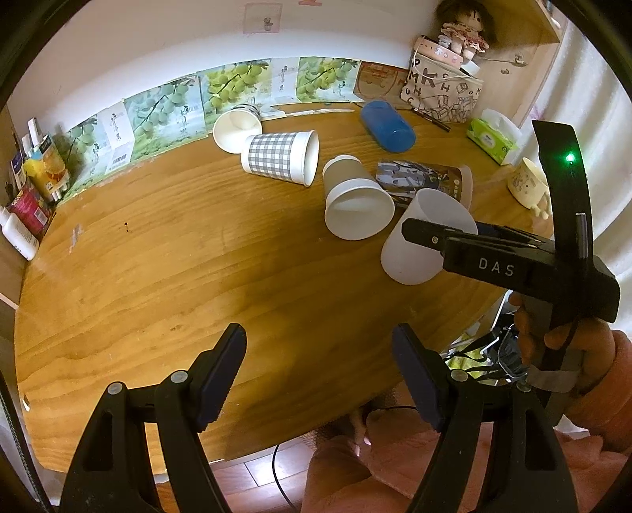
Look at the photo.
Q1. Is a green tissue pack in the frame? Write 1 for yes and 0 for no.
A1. 1

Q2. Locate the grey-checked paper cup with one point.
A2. column 280, row 157

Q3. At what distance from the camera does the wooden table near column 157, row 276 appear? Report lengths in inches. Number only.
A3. 8.4

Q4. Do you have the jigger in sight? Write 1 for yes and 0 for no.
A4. 0

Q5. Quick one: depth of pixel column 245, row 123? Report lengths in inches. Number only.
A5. 11.2

